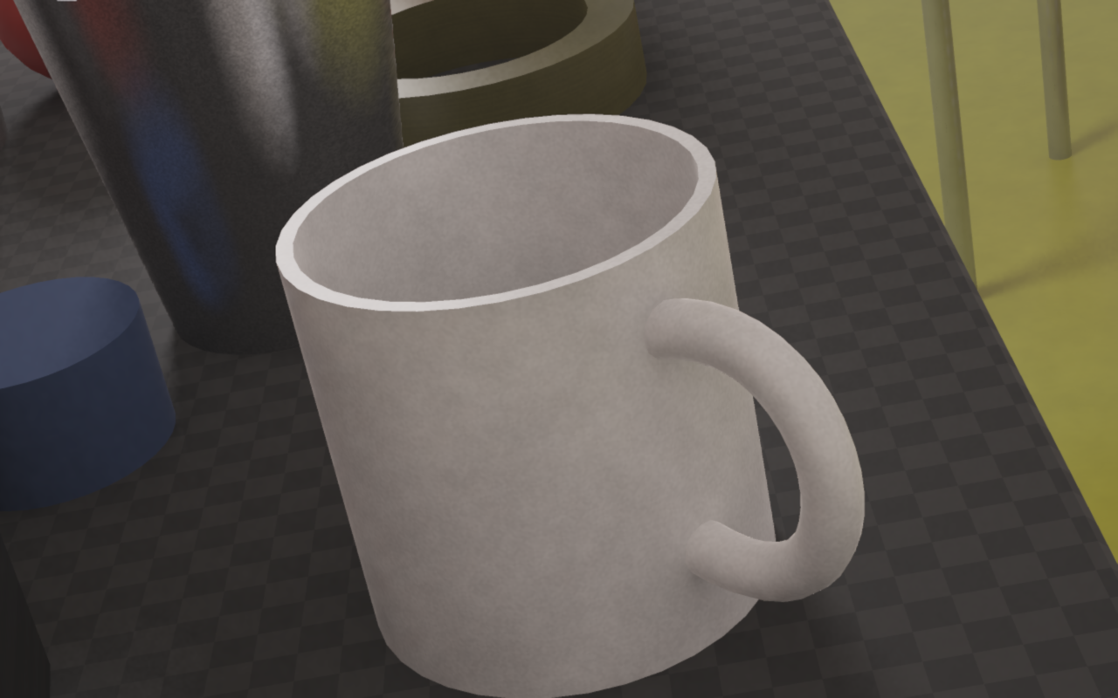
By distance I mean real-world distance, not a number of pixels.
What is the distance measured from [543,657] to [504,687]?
1.1 cm

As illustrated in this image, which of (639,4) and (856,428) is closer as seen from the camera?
(856,428)

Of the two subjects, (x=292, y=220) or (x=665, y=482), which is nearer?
(x=665, y=482)

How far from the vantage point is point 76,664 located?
1.256ft

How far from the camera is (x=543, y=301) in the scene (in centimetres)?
31.1

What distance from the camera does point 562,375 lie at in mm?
317

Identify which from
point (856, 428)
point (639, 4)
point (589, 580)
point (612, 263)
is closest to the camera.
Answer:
point (612, 263)

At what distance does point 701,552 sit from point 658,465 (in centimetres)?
1.9

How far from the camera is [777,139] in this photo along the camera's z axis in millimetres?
546

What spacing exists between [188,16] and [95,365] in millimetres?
79

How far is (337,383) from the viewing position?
332 millimetres

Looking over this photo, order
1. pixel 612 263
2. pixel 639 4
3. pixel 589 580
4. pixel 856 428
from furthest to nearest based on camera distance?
pixel 639 4 > pixel 856 428 > pixel 589 580 > pixel 612 263

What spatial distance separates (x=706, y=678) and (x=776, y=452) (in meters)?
0.073

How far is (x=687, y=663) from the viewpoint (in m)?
0.348

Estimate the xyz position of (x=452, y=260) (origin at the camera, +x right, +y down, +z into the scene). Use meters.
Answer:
(-0.021, -0.017, 0.386)

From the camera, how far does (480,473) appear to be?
1.068 feet

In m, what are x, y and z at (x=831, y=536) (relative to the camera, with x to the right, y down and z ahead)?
(0.043, 0.029, 0.310)

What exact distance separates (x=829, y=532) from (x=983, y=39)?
2667 millimetres

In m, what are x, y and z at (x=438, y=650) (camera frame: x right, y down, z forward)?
(-0.021, 0.053, 0.350)

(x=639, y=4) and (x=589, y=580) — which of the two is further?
(x=639, y=4)

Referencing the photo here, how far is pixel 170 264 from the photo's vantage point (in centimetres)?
47.9

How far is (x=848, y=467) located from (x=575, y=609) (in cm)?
5.9

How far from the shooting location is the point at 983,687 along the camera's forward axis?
327 mm
